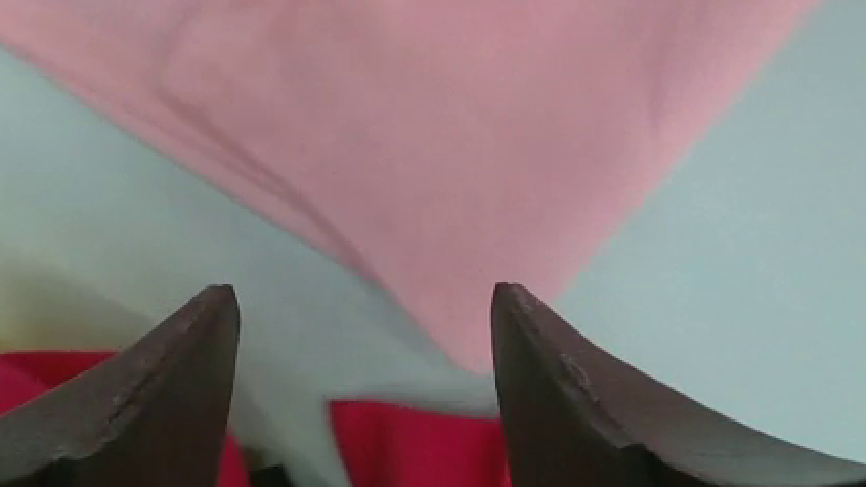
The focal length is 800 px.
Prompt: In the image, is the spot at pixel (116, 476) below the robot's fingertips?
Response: Yes.

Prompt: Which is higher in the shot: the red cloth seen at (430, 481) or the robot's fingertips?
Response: The robot's fingertips are higher in the shot.

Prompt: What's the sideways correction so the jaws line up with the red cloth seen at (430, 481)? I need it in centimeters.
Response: The TCP must translate sideways to align with the red cloth seen at (430, 481), by 1.9 cm to the right.

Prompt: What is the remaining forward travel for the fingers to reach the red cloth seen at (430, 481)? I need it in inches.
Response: The along-axis distance from the fingertips to the red cloth seen at (430, 481) works out to 0.3 in.

